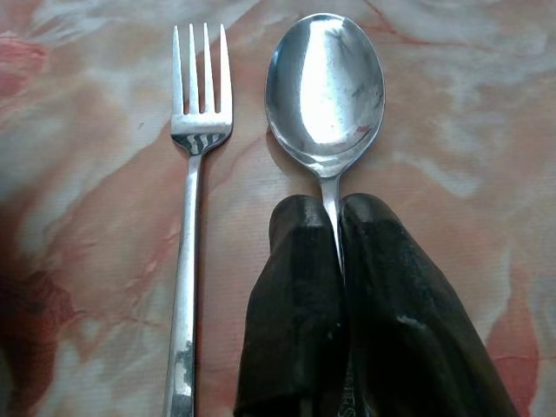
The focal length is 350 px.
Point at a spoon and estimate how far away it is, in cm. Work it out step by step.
Pixel: (326, 82)
Edges: (269, 122), (366, 149)
Size in pixels = √((366 − 269)² + (149 − 122)²) = 101 px
True size ≈ 3.7 cm
Distance from the camera = focal length × true size / size in pixels = 350 × 3.7 / 101 = 12.8 cm
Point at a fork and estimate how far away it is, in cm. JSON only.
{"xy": [197, 140], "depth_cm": 12.7}
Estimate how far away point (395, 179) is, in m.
0.122
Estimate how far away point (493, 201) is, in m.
0.120
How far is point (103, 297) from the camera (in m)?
0.104
